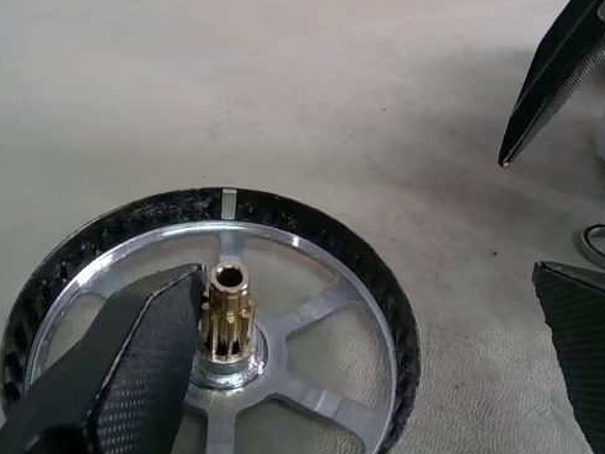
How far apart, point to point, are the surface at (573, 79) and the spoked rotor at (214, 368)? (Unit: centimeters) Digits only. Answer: 14
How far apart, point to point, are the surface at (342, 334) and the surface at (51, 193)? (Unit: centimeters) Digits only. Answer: 9
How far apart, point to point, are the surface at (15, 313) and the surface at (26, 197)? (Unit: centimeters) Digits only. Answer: 5
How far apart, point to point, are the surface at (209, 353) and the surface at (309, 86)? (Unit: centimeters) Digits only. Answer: 14
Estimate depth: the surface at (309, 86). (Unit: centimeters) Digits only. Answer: 20
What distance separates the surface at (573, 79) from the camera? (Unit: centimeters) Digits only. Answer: 15
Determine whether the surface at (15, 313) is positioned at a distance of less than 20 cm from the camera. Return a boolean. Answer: True
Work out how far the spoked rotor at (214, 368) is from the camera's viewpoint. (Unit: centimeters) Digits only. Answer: 10
